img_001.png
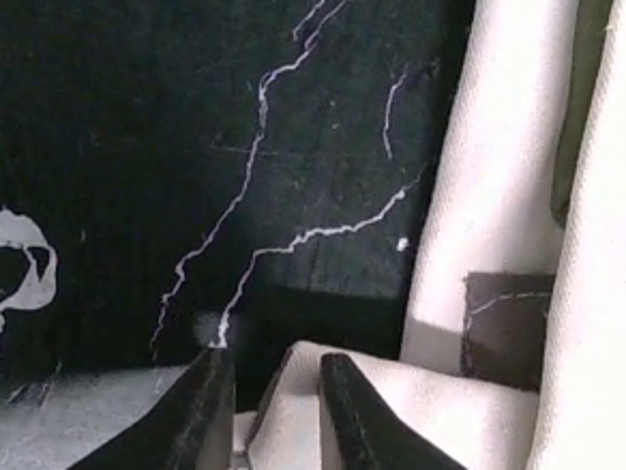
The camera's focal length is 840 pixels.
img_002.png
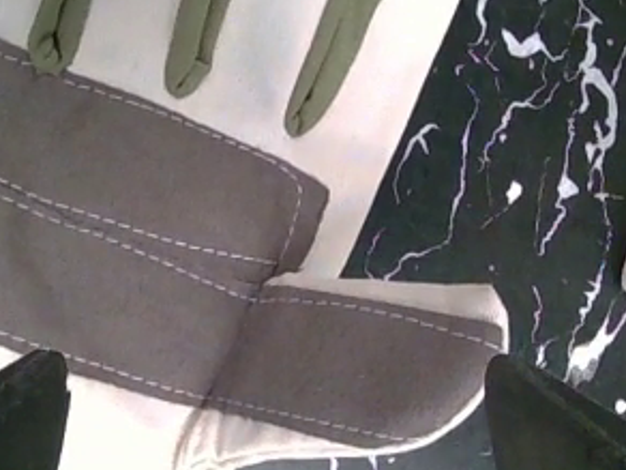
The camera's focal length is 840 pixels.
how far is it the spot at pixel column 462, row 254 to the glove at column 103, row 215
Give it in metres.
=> 0.118 m.
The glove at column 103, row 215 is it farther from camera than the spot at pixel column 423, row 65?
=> No.
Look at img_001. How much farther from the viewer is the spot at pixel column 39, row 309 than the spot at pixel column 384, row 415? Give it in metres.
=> 0.028 m.
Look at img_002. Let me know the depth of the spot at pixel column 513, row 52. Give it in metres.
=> 0.278 m.
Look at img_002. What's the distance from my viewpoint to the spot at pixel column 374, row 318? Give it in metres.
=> 0.218 m.
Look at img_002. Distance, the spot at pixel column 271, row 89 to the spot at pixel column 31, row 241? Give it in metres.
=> 0.078 m.
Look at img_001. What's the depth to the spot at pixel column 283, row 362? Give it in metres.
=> 0.161 m.
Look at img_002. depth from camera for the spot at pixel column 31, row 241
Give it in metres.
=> 0.216 m.
